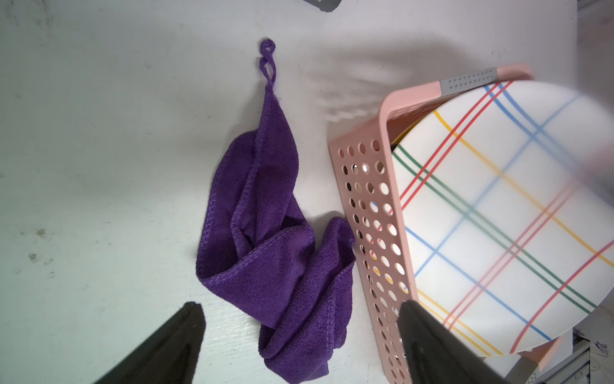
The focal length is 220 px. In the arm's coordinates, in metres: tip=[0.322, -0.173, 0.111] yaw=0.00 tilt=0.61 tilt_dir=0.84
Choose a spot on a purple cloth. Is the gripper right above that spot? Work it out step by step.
Purple cloth: pixel (265, 259)
Spot straight below the gripper: (260, 258)
Gap right in the picture ~ 0.004 m
Gap up in the picture ~ -0.002 m
Picture right, in the arm's axes = (cos(yaw), sin(yaw)) = (cos(0.00), sin(0.00)) = (1.000, 0.000)
Picture up, in the arm's axes = (-sin(yaw), cos(yaw)) = (0.000, 1.000)
Move = gap right * picture right + gap up * picture up = 0.004 * (1.000, 0.000) + (-0.002) * (0.000, 1.000) = (0.004, -0.002) m
New position = tip + move = (0.322, -0.173) + (0.004, -0.002) = (0.326, -0.175) m
Distance to move = sqrt(0.004**2 + (-0.002)**2) = 0.004 m
Lined up (within 0.02 m)? 0.004 < 0.02, so yes
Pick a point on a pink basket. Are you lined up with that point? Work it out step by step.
Pink basket: pixel (414, 93)
Spot straight below the gripper: (260, 258)
Gap right in the picture ~ 0.095 m
Gap up in the picture ~ 0.111 m
Picture right, in the arm's axes = (cos(yaw), sin(yaw)) = (cos(0.00), sin(0.00)) = (1.000, 0.000)
Picture up, in the arm's axes = (-sin(yaw), cos(yaw)) = (0.000, 1.000)
Move = gap right * picture right + gap up * picture up = 0.095 * (1.000, 0.000) + 0.111 * (0.000, 1.000) = (0.095, 0.111) m
New position = tip + move = (0.322, -0.173) + (0.095, 0.111) = (0.417, -0.062) m
Distance to move = sqrt(0.095**2 + 0.111**2) = 0.146 m
Lined up (within 0.02 m)? 0.146 >= 0.02, so no
